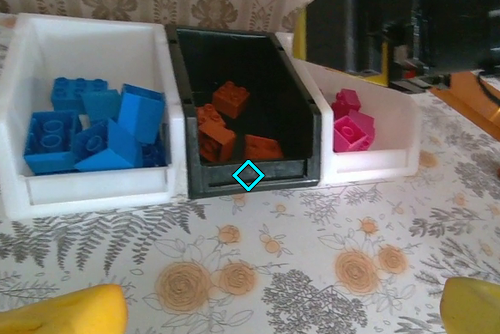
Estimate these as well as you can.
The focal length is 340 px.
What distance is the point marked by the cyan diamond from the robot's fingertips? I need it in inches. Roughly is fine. 8 inches
